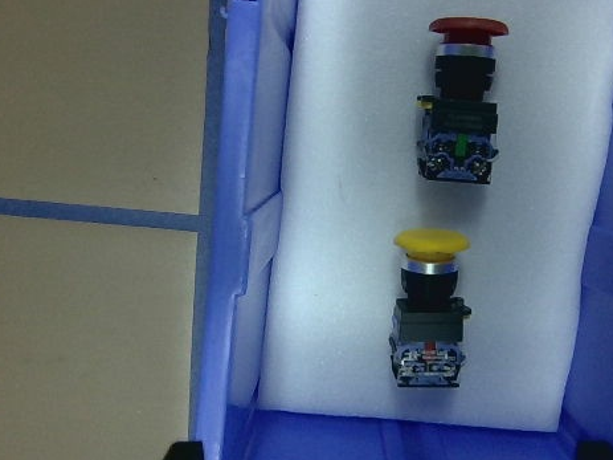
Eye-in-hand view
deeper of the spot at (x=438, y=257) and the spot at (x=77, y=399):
the spot at (x=77, y=399)
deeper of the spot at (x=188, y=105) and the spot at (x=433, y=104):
the spot at (x=188, y=105)
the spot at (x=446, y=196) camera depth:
12.9 inches
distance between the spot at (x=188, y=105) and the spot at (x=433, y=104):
5.6 inches
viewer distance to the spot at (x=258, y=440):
12.6 inches
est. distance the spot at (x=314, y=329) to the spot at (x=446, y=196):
4.0 inches
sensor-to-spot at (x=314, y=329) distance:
13.4 inches
